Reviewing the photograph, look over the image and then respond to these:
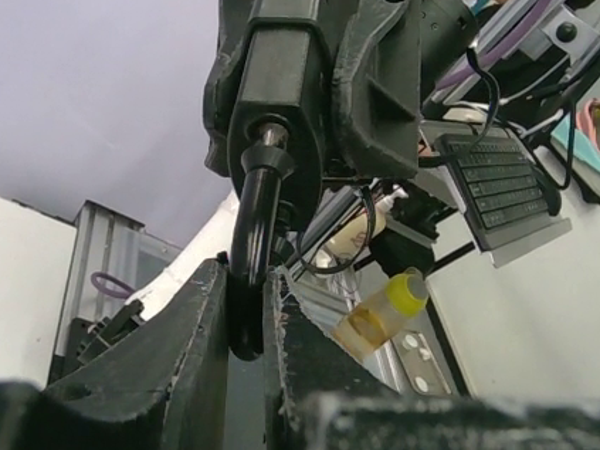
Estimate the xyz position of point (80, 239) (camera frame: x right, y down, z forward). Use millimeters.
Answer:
(-296, 19, 810)

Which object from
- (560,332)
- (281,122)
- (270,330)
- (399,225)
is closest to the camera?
(270,330)

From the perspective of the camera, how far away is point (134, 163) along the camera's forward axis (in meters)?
0.836

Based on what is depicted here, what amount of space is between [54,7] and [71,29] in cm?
3.0

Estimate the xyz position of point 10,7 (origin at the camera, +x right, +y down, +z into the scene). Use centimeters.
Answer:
(-33.2, -24.9, 67.6)

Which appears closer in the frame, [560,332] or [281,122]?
[281,122]

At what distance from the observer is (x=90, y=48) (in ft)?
2.370

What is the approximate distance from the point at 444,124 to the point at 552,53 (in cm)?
14.8

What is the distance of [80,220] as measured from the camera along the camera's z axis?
83.3 cm

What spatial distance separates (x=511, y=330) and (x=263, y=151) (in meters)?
2.753

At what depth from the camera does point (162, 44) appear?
0.734m

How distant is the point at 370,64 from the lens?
0.194m

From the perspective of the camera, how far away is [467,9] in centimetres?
32.0

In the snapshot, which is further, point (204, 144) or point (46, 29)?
point (204, 144)

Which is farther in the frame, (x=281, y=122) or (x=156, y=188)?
(x=156, y=188)

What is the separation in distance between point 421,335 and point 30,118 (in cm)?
241.4

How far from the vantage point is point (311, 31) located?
0.525ft

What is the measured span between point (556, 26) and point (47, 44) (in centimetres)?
59.8

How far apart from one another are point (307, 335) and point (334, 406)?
64 millimetres

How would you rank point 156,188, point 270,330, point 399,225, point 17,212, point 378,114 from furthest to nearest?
point 399,225 > point 156,188 > point 17,212 > point 378,114 > point 270,330

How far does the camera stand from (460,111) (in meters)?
0.787

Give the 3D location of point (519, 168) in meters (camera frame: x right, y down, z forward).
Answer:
(0.323, -0.085, 0.920)

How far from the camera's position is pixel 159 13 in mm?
710
